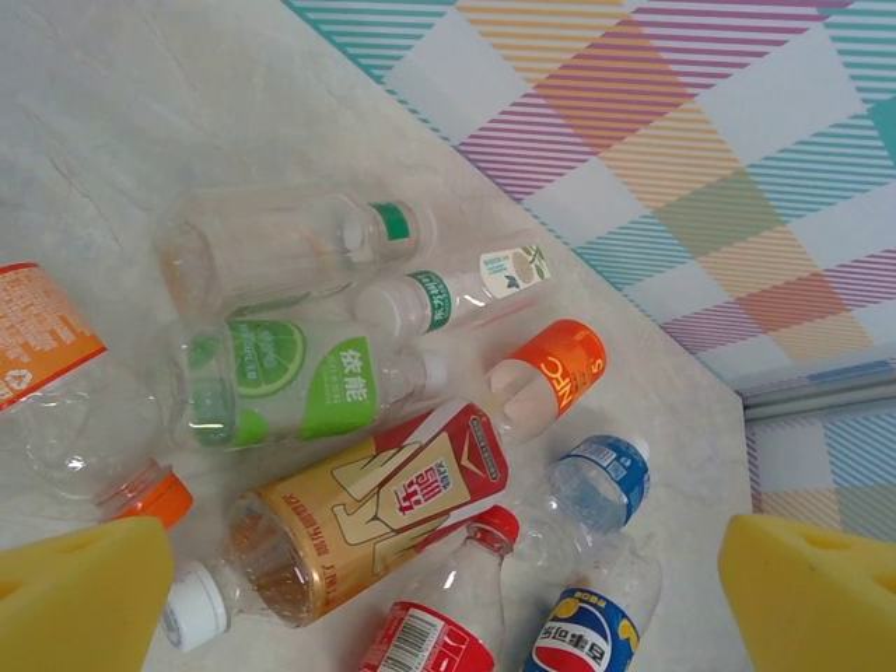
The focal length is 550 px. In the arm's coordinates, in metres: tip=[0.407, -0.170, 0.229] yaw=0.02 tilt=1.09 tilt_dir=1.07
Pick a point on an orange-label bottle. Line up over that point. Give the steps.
Orange-label bottle: pixel (48, 342)
Going straight down, the gripper lands at: (105, 569)
Gap right in the image ~ -0.049 m
Gap up in the image ~ 0.071 m
Image right, in the arm's axes = (cos(yaw), sin(yaw)) = (cos(0.02), sin(0.02)) = (1.000, 0.020)
Image up, in the arm's axes = (-sin(yaw), cos(yaw)) = (-0.020, 1.000)
Move = gap right * image right + gap up * image up = -0.049 * (1.000, 0.020) + 0.071 * (-0.020, 1.000) = (-0.050, 0.070) m
Goal = tip + move = (0.407, -0.170) + (-0.050, 0.070) = (0.357, -0.100) m
Distance to move = sqrt((-0.050)**2 + 0.070**2) = 0.086 m
Lined up already (within 0.02 m)? 0.086 >= 0.02, so no
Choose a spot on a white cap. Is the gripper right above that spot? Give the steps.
White cap: pixel (193, 619)
Going straight down, the gripper lands at: (105, 569)
Gap right in the image ~ 0.023 m
Gap up in the image ~ -0.018 m
Image right, in the arm's axes = (cos(yaw), sin(yaw)) = (cos(0.02), sin(0.02)) = (1.000, 0.020)
Image up, in the arm's axes = (-sin(yaw), cos(yaw)) = (-0.020, 1.000)
Move = gap right * image right + gap up * image up = 0.023 * (1.000, 0.020) + (-0.018) * (-0.020, 1.000) = (0.023, -0.018) m
Goal = tip + move = (0.407, -0.170) + (0.023, -0.018) = (0.430, -0.188) m
Distance to move = sqrt(0.023**2 + (-0.018)**2) = 0.029 m
Lined up (within 0.02 m)? 0.029 >= 0.02, so no
